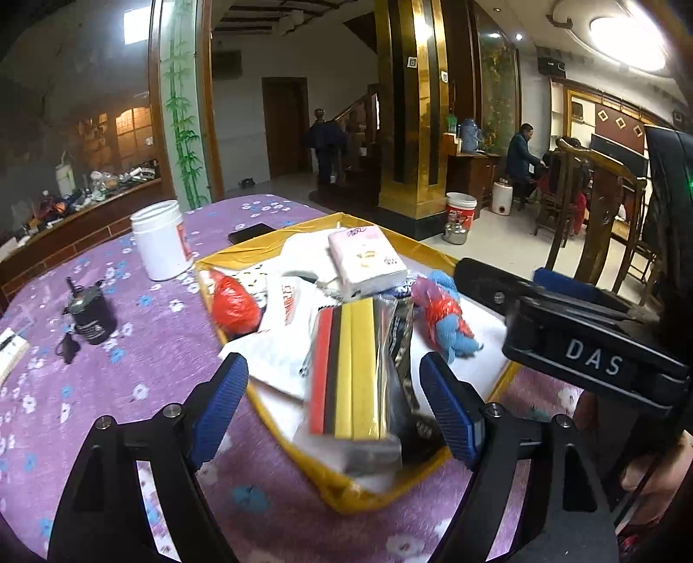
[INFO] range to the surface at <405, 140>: 1.9 m
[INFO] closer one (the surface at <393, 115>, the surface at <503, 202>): the surface at <393, 115>
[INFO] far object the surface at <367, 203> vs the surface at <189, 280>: the surface at <367, 203>
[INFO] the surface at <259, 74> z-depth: 3.6 m
